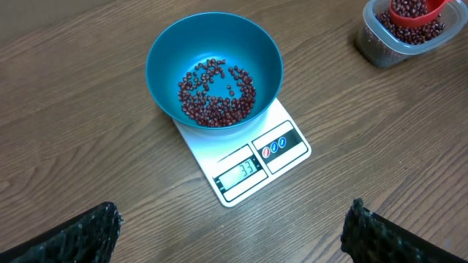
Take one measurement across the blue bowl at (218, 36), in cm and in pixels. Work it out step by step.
Physical size ≈ 16.6 cm
Edge pixels: (146, 70), (282, 70)
Apparent size = 282 - 146 = 136 px
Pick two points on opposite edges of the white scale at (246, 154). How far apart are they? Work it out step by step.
Physical size ≈ 15.0 cm
Edge pixels: (200, 165), (287, 113)
Apparent size = sqrt((287 - 200)^2 + (165 - 113)^2) = 101 px
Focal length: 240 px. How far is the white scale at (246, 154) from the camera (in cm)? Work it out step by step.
Depth = focal length * physical size / apparent size = 240 * 15.0 / 101 = 35.6 cm
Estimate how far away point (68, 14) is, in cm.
43.8
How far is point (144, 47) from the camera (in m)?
0.418
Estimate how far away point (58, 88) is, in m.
0.385
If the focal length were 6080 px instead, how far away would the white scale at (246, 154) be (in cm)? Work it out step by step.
Depth = focal length * physical size / apparent size = 6080 * 15.0 / 101 = 903.0 cm
